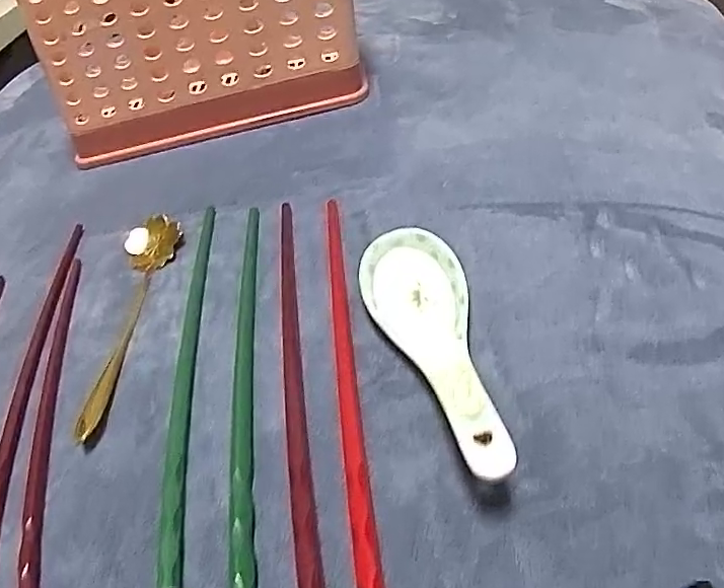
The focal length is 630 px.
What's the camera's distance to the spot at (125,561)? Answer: 18.1 cm
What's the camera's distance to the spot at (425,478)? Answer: 18.6 cm
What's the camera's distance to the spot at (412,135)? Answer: 32.6 cm
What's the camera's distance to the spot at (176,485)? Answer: 19.4 cm
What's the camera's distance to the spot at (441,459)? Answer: 19.0 cm
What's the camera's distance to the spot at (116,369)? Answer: 23.9 cm
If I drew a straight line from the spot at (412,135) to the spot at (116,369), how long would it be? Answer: 18.8 cm
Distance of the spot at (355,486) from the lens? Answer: 18.3 cm
